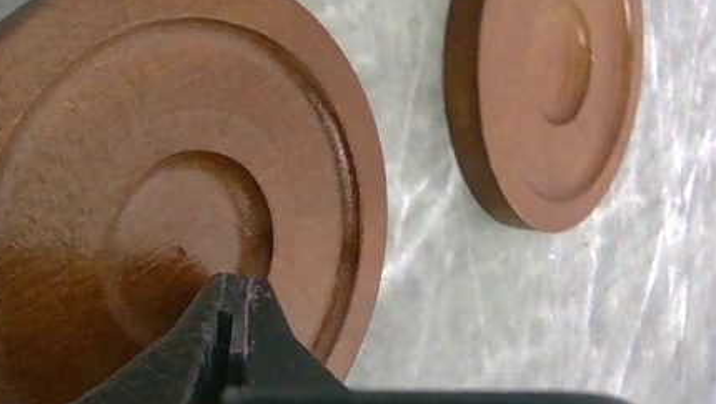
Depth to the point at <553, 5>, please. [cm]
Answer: approx. 23.5cm
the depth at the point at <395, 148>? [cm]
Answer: approx. 19.6cm
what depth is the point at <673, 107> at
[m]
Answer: approx. 0.342m
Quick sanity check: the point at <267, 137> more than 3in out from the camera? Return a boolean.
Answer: true
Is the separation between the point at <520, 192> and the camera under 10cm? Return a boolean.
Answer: false
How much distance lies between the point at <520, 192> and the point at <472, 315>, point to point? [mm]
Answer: approx. 42mm
